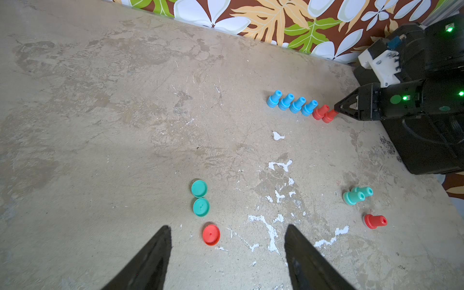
How far does the hand have to reach forward to get level with the lone red stamp? Roughly is fine. Looks like 16 centimeters.
How far does the hand need to go straight ahead to be even with the red cap? Roughly is fine. Estimated 10 centimeters.
Looking at this frame, should the TCP go left to align with the lone red stamp? Write 1 for yes and 0 for no. 0
